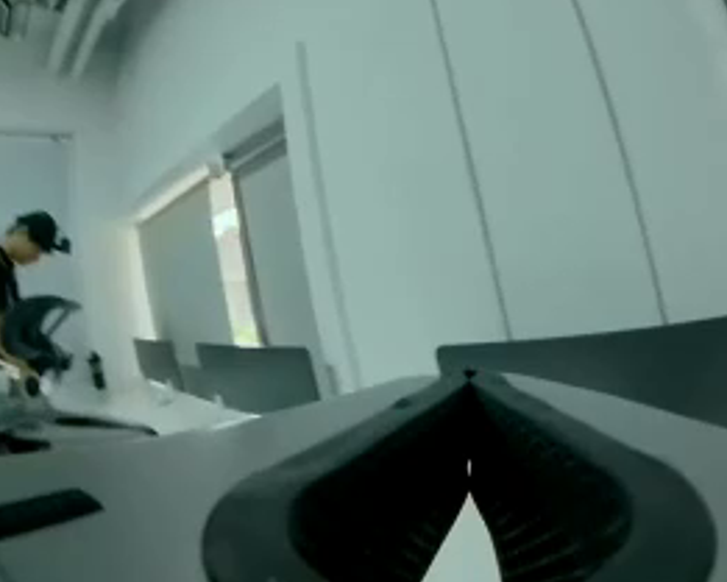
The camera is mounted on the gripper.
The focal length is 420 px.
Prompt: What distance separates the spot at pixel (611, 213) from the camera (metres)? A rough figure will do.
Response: 0.62 m

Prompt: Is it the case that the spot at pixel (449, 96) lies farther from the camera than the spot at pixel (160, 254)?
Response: Nope

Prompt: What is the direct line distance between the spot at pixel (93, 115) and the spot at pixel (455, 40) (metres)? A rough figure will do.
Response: 2.86 m

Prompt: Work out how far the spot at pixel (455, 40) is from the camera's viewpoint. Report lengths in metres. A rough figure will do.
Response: 0.76 m

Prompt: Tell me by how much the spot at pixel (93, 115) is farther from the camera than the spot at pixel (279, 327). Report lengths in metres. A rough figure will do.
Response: 0.88 m

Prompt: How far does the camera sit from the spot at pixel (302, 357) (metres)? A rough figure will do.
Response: 1.15 m

